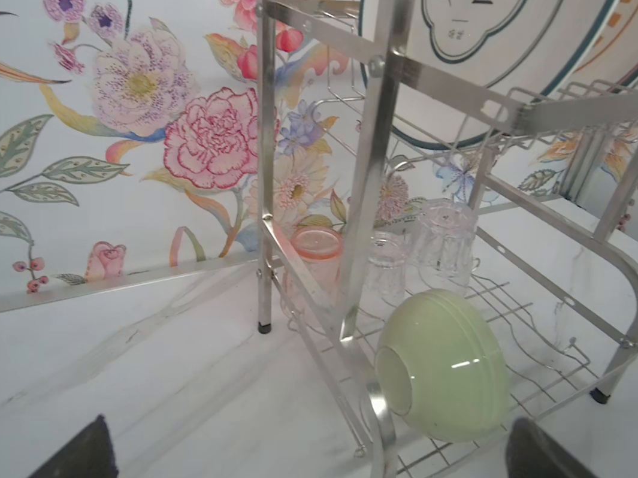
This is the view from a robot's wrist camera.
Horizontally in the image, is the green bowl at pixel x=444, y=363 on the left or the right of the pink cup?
right
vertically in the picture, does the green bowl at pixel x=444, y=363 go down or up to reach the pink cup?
up
